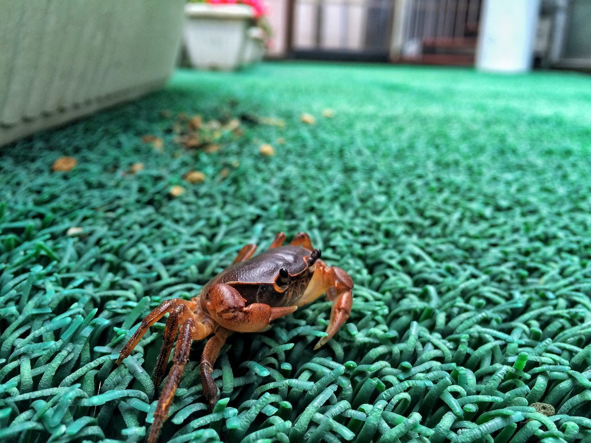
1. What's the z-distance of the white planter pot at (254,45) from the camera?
Roughly 2.97 m from the viewpoint.
